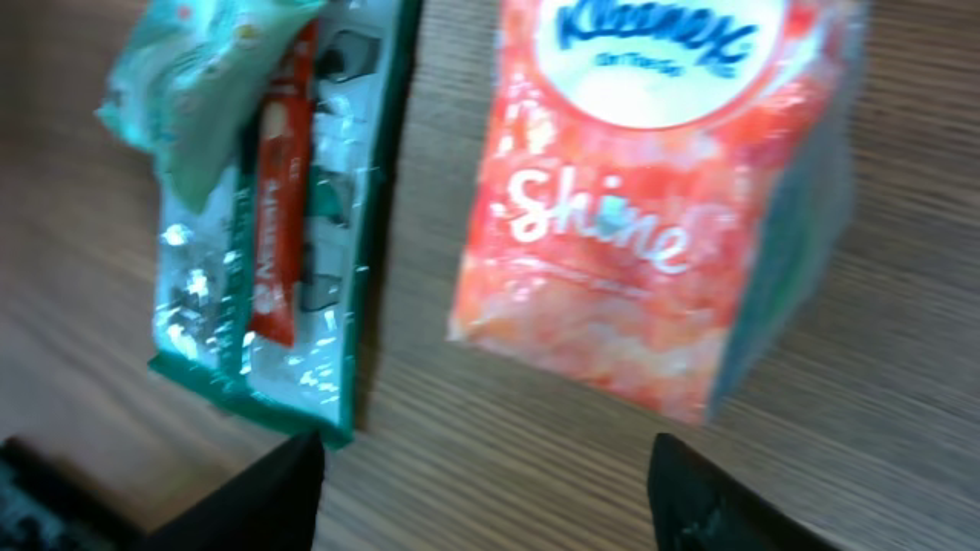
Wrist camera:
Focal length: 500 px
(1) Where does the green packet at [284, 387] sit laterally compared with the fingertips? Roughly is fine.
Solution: 11 cm left.
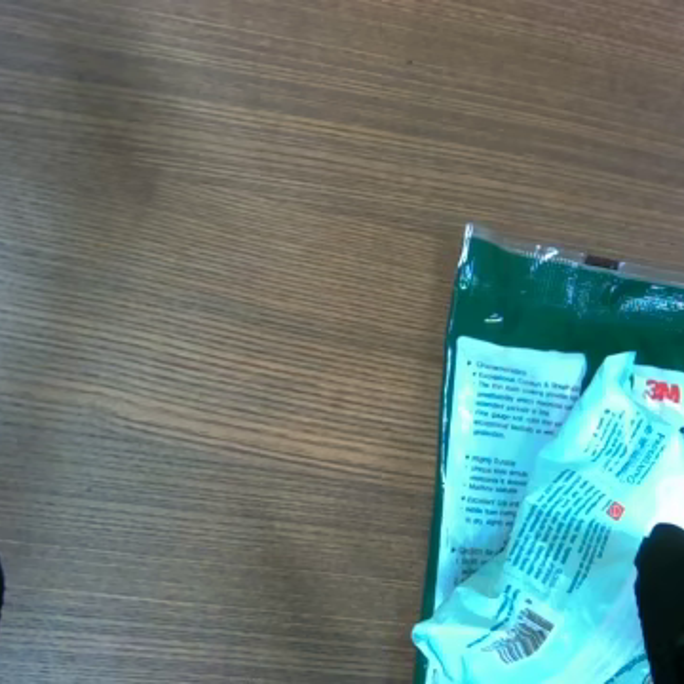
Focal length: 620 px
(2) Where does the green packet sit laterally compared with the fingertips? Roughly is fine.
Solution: 9 cm right.
